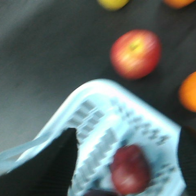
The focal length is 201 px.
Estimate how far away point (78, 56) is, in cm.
50.9
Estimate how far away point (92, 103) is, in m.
0.33
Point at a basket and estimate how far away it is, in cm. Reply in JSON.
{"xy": [99, 87], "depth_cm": 31.3}
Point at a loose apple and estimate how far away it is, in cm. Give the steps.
Location: (135, 53)
Endpoints: (125, 33), (148, 74)
Span in pixels = sqrt((148 - 125)^2 + (74 - 33)^2) = 47 px
True span ≈ 9.4 cm
Distance from the camera = focal length * true span / span in pixels = 201 * 9.4 / 47 = 40.2 cm
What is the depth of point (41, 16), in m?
0.56
